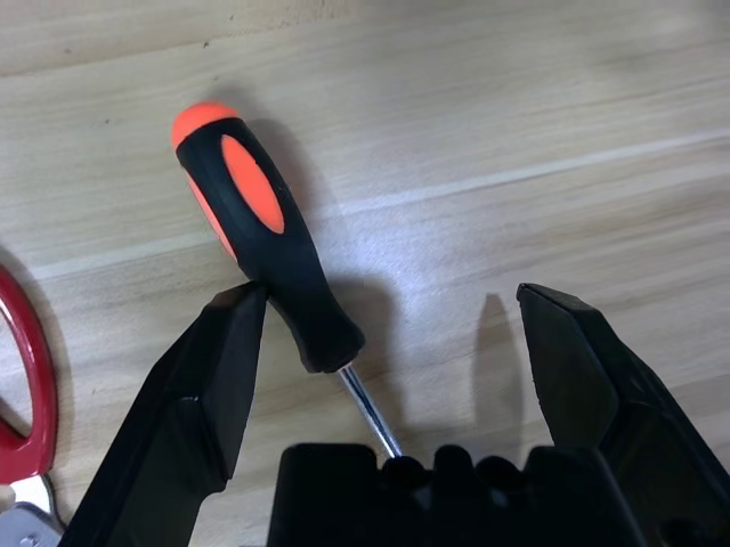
Query: So which is further, the screwdriver at 257,228 or pixel 671,223?
Result: pixel 671,223
Query: Please report the distance between the lens and pixel 26,446. [cm]
Result: approx. 13.4 centimetres
Query: Tell me if pixel 610,308 is beyond 20 centimetres from the camera. Reply YES or NO.
Result: NO
